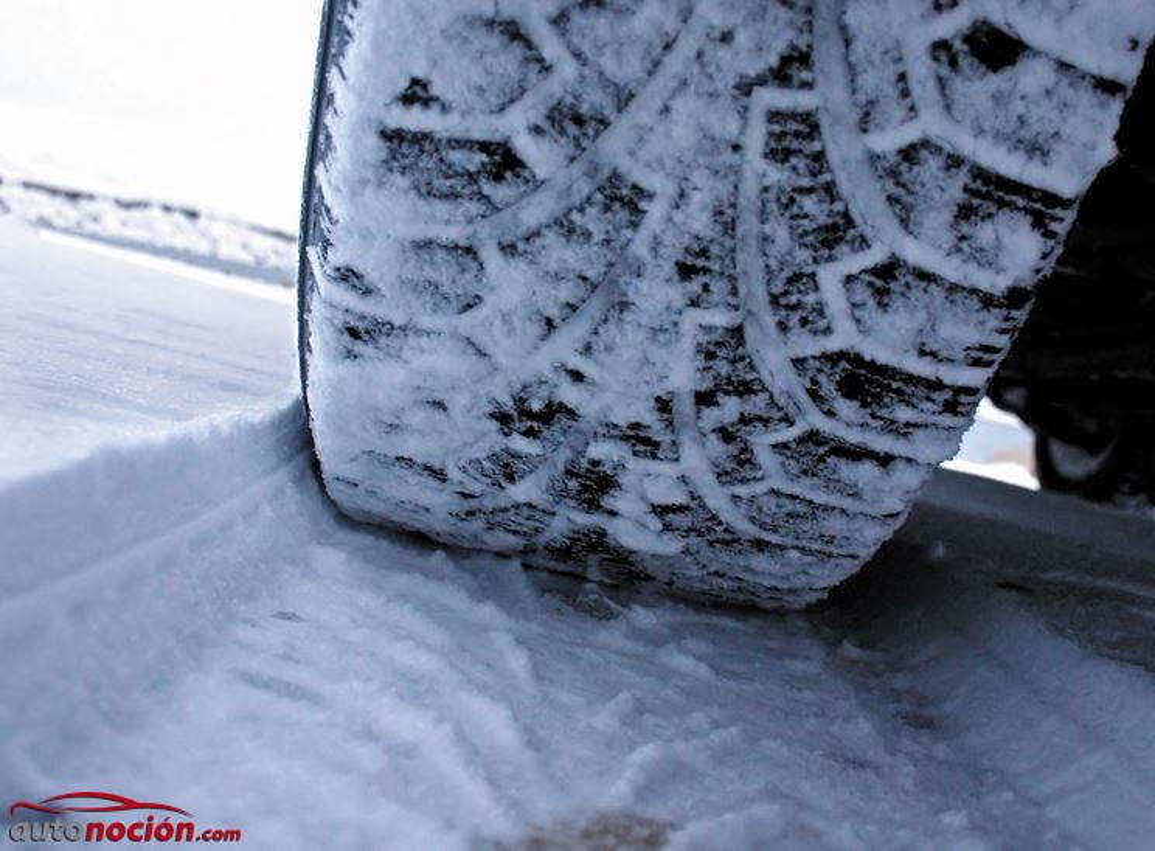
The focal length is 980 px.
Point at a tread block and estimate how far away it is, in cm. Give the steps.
Position in the image: (972, 210)
Opposite edges: (874, 163), (1057, 249)
Apparent size = √((1057 − 874)² + (249 − 163)²) = 202 px
Physical size ≈ 5.0 cm
Distance = focal length × physical size ÷ apparent size = 980 × 5.0 ÷ 202 = 24.3 cm
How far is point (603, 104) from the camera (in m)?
0.239
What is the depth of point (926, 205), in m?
0.242
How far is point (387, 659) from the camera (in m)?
0.268
